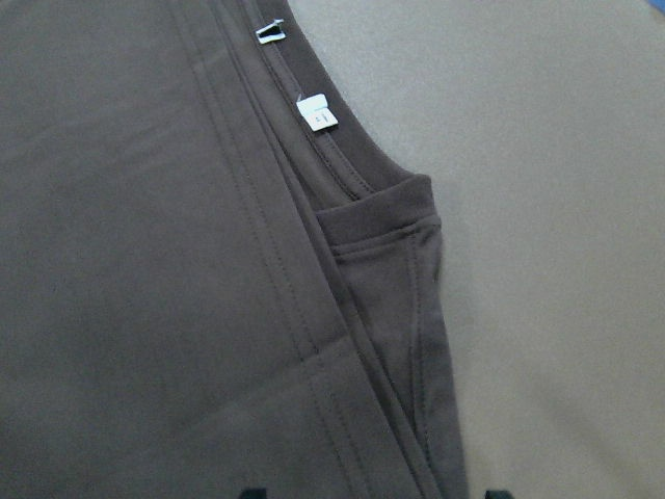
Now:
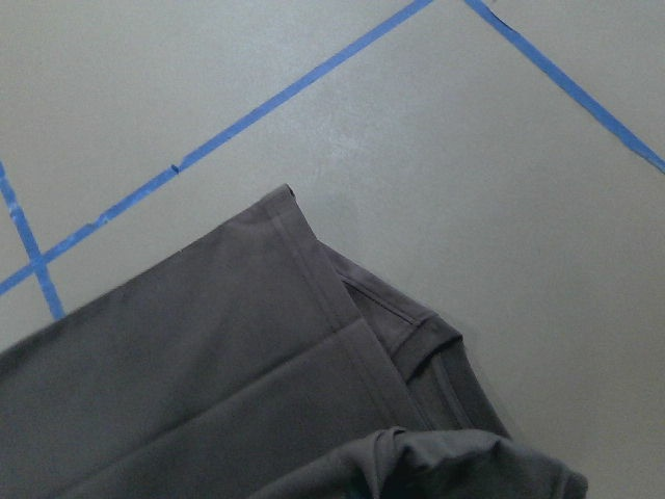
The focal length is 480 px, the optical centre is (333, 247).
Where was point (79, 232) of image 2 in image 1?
out of view
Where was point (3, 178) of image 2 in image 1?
out of view
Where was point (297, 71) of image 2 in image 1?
out of view
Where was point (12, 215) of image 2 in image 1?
out of view
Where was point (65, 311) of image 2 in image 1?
out of view
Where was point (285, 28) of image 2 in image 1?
out of view
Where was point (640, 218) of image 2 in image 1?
out of view
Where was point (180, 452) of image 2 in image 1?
out of view
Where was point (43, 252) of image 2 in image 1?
out of view
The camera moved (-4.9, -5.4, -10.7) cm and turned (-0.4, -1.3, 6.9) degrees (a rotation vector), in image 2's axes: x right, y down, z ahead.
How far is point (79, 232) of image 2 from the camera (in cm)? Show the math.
Same point in image 1: out of view, so can't triangulate
Estimated depth ~ 37.1 cm
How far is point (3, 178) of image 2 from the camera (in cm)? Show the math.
Same point in image 1: out of view, so can't triangulate
Estimated depth ~ 40.2 cm
